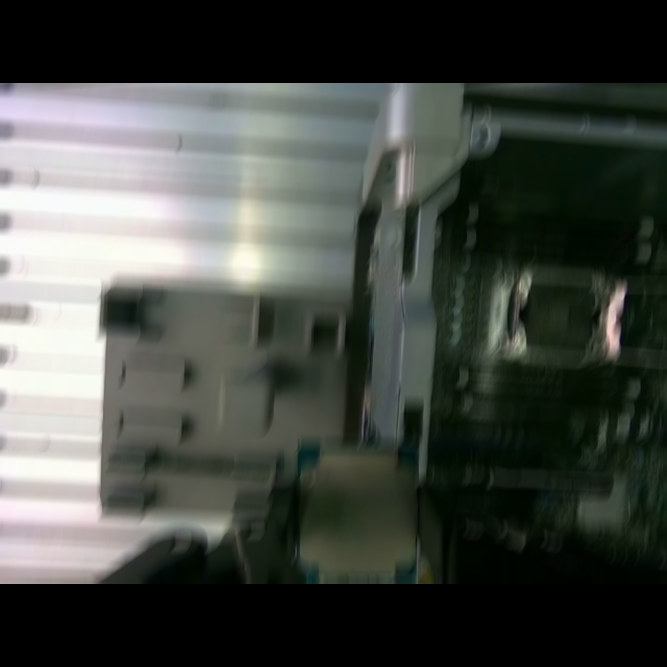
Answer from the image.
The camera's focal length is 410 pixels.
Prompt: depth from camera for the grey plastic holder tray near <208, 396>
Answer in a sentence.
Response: The camera is separated from the grey plastic holder tray near <208, 396> by 36.6cm.

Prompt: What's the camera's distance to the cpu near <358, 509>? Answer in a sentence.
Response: The depth of the cpu near <358, 509> is 14.4cm.

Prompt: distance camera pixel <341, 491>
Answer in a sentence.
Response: The camera is separated from pixel <341, 491> by 14.5cm.

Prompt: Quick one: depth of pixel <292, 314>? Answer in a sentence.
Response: The camera is separated from pixel <292, 314> by 36.6cm.

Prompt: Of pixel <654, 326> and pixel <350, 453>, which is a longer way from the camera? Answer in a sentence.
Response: Of pixel <654, 326> and pixel <350, 453>, the one sitting further away is pixel <654, 326>.

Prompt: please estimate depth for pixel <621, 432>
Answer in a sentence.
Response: In this image, the depth of pixel <621, 432> is roughly 36.5cm.

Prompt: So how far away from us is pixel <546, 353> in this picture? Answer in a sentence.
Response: The range from the camera to pixel <546, 353> is 35.9cm.

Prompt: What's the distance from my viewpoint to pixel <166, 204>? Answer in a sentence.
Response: From the viewpoint of this photo, pixel <166, 204> is 36.6cm away.

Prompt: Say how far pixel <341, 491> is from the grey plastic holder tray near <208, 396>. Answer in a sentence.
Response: A straight line from pixel <341, 491> to the grey plastic holder tray near <208, 396> would be 24.9cm long.

